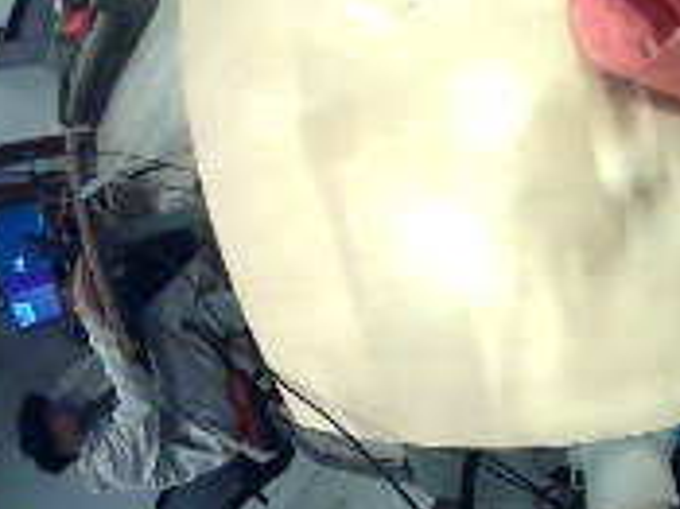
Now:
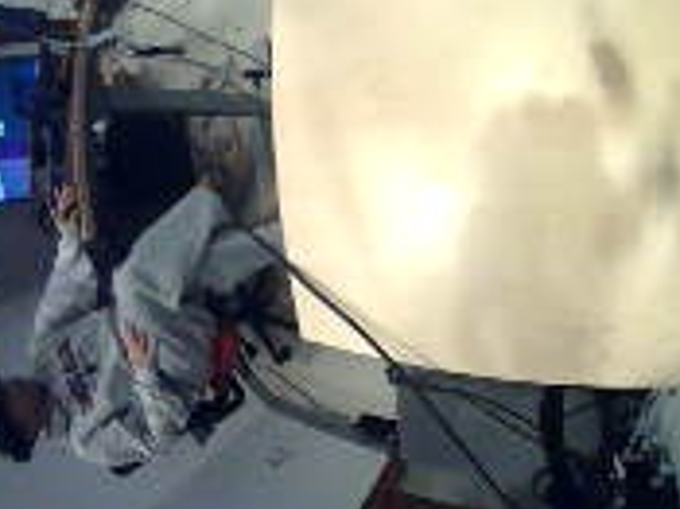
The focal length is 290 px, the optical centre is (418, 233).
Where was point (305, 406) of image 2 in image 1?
[353, 458]
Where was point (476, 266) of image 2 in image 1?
[378, 378]
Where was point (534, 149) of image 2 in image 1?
[385, 306]
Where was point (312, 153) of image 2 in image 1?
[263, 311]
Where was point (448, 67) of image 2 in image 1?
[318, 255]
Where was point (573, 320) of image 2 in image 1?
[454, 408]
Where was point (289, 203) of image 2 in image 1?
[261, 342]
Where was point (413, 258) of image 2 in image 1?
[341, 375]
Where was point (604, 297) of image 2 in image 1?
[469, 393]
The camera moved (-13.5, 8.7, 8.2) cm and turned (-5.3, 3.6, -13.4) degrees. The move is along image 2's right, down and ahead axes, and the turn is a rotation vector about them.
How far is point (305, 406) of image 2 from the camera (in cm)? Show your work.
Match in image 1: (353, 458)
Lens distortion: too large to triangulate
Depth ~ 156.6 cm
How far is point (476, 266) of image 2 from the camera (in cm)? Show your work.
Match in image 1: (378, 378)
Lens distortion: too large to triangulate
Depth ~ 21.2 cm
